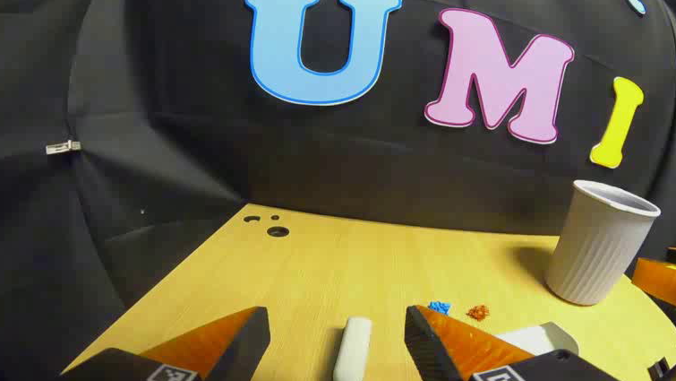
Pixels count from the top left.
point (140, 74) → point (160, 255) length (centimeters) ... 55.0
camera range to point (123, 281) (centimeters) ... 54.7
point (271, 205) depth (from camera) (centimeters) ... 75.8
